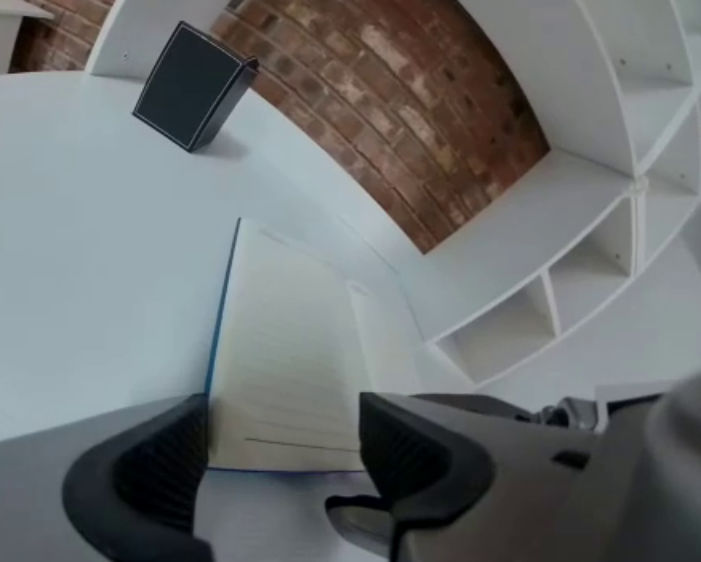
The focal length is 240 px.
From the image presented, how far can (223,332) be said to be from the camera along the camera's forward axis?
13.0 cm

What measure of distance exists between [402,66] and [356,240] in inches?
15.91

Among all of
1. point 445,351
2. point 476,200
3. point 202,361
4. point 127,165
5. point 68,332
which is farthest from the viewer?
point 476,200

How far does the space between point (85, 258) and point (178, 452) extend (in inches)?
4.40

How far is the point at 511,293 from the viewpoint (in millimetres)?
422

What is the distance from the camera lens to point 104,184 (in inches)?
4.18

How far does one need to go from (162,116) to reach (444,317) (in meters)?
0.554

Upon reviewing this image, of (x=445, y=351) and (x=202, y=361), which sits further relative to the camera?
(x=445, y=351)

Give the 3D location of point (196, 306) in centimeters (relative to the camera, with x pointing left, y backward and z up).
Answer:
(9.2, -12.5, -1.6)

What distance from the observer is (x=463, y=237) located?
0.570 meters

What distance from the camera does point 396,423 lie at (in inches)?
2.96

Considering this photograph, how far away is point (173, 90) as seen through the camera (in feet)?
0.541

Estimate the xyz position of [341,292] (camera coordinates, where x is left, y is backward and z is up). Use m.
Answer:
(0.010, -0.292, -0.014)

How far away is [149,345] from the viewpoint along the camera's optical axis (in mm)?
90

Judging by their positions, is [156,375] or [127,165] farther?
[127,165]

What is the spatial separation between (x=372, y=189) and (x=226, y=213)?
0.459 meters

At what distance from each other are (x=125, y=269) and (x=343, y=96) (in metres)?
0.555

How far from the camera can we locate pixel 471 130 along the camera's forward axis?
0.528 metres

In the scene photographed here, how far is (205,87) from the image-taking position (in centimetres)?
17.4

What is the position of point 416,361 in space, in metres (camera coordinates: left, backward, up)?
(-0.106, -0.374, -0.123)

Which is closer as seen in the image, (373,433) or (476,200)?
(373,433)

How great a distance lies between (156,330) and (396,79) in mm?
623

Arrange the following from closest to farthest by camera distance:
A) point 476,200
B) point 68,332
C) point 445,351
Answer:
point 68,332
point 445,351
point 476,200
